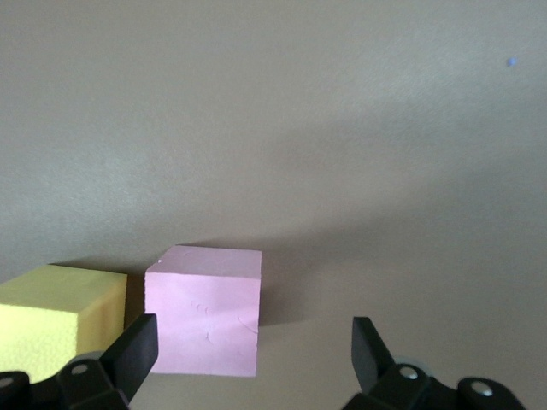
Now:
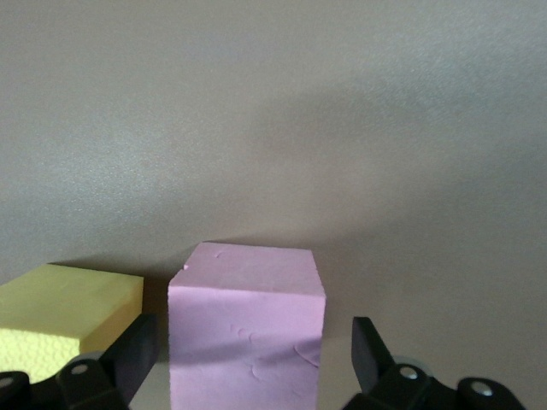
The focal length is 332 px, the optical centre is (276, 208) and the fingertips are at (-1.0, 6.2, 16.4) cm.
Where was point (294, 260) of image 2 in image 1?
[245, 257]
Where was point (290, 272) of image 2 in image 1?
[239, 264]
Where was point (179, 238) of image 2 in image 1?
[156, 242]
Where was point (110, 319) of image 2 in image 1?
[100, 301]
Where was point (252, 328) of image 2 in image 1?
[207, 304]
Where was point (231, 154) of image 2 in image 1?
[197, 176]
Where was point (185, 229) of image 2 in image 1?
[161, 235]
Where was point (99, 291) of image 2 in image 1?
[91, 283]
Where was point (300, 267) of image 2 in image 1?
[248, 261]
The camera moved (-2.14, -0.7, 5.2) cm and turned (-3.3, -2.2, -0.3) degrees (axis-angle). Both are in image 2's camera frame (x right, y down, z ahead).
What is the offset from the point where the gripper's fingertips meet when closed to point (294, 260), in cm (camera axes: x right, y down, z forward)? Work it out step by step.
In image 1: (245, 257)
Lens distortion: small
Without the rotation = (245, 257) rotated by (3.3, 2.2, 0.3) degrees = (258, 237)
Shift in x = 258 − 294 = -36 px
Pixels from centre = 258 − 276 = -18 px
Depth = (focal length × move right − pixels from centre × move ahead) ÷ shift = (332 × (-2.14) − (-18) × 5.2) ÷ (-36) = (-710.48 − (-93.6)) ÷ (-36) = -616.88 ÷ (-36) = 17.1 cm
Right of the camera = (x − centre x) × depth ÷ focal length = (294 − 276) × 17.1 ÷ 332 = 0.9 cm
Down from the camera = (y − centre y) × depth ÷ focal length = (260 − 208) × 17.1 ÷ 332 = 2.7 cm
From the fingertips = (right, down, depth) − fingertips = (0.9, 2.7, 17.1) − (-1.0, 6.2, 16.4) = (1.9, -3.5, 0.7) cm
Is that point where the fingertips would close? no
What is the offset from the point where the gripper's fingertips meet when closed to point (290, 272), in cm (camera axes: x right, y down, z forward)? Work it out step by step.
In image 1: (239, 264)
Lens distortion: small
Without the rotation = (239, 264) rotated by (3.3, 2.2, 0.3) degrees = (252, 244)
Shift in x = 252 − 290 = -38 px
Pixels from centre = 252 − 276 = -24 px
Depth = (focal length × move right − pixels from centre × move ahead) ÷ shift = (332 × (-2.14) − (-24) × 5.2) ÷ (-38) = (-710.48 − (-124.8)) ÷ (-38) = -585.68 ÷ (-38) = 15.4 cm
Right of the camera = (x − centre x) × depth ÷ focal length = (290 − 276) × 15.4 ÷ 332 = 0.6 cm
Down from the camera = (y − centre y) × depth ÷ focal length = (272 − 208) × 15.4 ÷ 332 = 3.0 cm
From the fingertips = (right, down, depth) − fingertips = (0.6, 3.0, 15.4) − (-1.0, 6.2, 16.4) = (1.6, -3.2, -1.0) cm
Is that point where the fingertips would close? no
